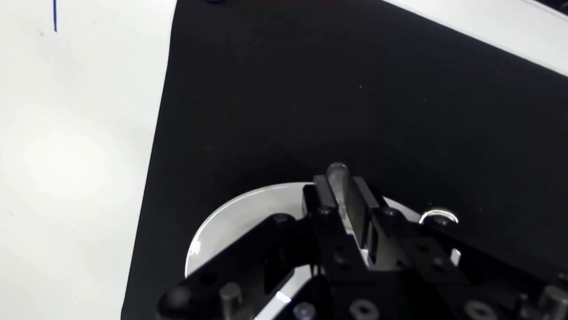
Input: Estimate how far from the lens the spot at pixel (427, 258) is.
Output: 9.7 centimeters
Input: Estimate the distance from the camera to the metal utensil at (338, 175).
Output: 17.5 centimeters
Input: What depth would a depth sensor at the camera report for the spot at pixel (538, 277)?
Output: 9.8 centimeters
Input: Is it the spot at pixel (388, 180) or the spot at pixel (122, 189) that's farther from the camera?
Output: the spot at pixel (122, 189)
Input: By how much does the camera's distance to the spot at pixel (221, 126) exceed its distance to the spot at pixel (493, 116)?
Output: 5.6 centimeters
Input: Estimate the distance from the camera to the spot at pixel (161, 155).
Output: 27.7 centimeters
